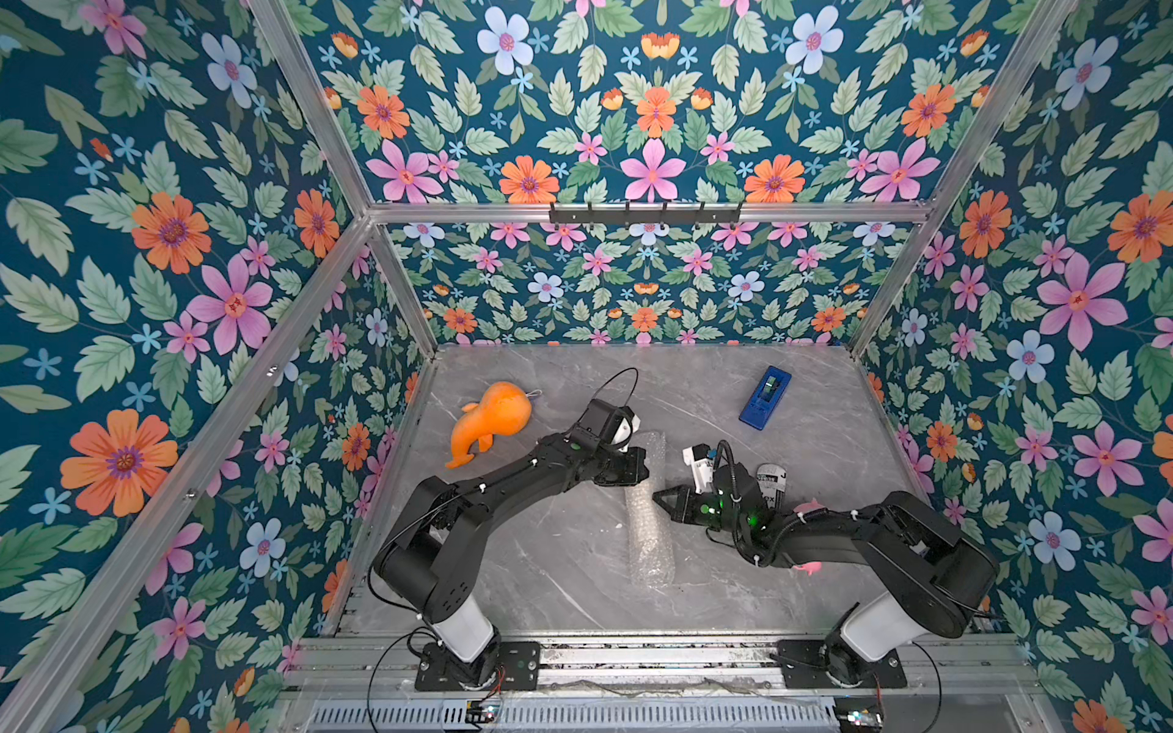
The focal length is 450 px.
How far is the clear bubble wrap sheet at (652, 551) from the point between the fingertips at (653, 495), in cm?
10.7
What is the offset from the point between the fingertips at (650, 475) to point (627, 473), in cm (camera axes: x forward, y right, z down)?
-8.9, -4.7, -2.1
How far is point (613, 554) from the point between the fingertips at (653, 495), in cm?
14.0
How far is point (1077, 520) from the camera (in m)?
0.680
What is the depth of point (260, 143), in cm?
69.7
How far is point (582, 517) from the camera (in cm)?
92.6
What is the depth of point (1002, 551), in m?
0.814
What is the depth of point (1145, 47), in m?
0.582
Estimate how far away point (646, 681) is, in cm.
74.3
